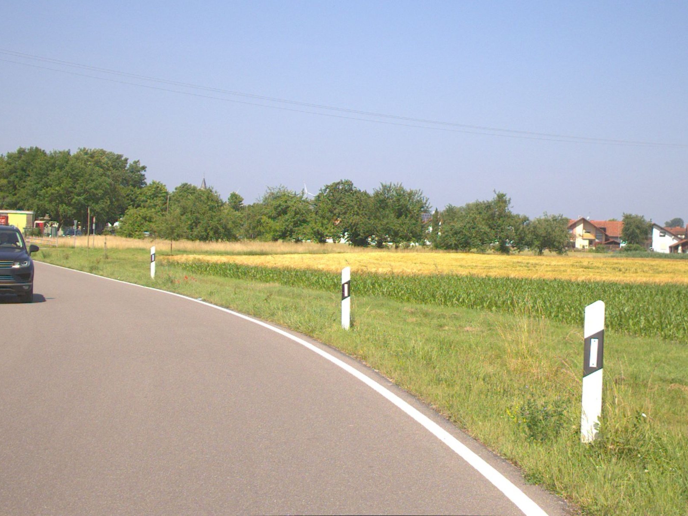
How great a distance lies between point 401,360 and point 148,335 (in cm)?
606

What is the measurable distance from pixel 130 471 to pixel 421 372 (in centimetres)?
655

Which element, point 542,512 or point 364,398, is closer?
point 542,512

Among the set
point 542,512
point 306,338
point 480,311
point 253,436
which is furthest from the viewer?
point 480,311

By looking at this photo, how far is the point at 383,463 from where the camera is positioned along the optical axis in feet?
31.7

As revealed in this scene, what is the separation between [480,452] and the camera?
10164 millimetres

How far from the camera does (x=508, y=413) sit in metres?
12.2

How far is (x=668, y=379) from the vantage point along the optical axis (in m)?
22.5

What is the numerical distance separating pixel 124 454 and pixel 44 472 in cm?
66

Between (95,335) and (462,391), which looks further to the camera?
(95,335)

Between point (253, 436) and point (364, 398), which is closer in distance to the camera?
point (253, 436)

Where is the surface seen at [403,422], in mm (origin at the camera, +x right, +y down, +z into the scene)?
(476, 1311, 11812)

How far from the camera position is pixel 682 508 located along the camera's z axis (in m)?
7.74

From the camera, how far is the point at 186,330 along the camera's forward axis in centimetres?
2349

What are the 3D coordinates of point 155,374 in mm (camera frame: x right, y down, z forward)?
(-2062, 1264, 16153)

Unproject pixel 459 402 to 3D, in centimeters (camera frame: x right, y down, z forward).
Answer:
(103, 127, 1301)

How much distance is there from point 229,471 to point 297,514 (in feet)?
5.70

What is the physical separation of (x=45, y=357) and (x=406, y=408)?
7.27m

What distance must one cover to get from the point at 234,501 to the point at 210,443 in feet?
7.93

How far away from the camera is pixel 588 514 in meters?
7.92

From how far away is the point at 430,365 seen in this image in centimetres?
1663

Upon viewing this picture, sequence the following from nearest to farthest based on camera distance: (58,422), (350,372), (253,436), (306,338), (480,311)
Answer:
(253,436), (58,422), (350,372), (306,338), (480,311)

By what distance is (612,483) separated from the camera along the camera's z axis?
8.04 m
